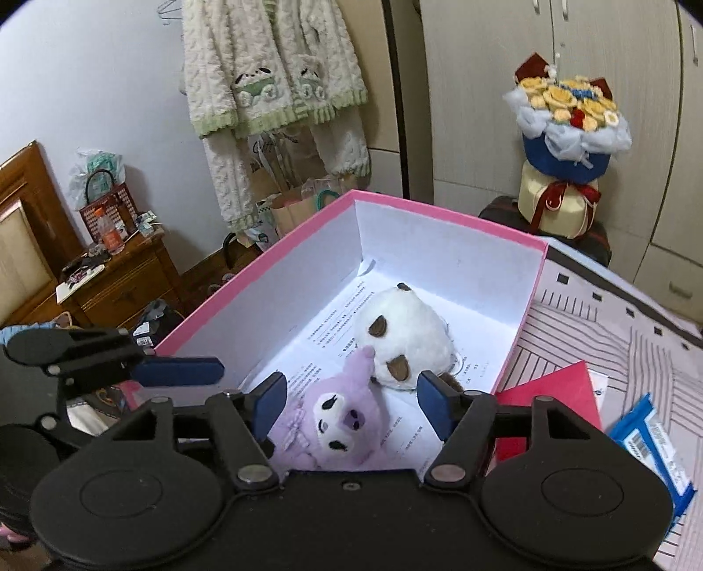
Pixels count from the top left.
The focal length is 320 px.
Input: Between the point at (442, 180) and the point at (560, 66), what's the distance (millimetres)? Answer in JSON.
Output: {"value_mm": 527}
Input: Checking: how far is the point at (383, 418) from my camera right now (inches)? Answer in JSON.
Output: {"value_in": 10.4}
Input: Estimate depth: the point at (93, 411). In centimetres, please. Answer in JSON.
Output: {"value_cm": 60.7}
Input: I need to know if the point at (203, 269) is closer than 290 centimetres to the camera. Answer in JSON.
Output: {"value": true}
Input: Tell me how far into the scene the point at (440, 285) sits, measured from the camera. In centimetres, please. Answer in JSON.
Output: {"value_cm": 33.7}
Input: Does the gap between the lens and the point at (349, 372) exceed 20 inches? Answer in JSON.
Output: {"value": false}
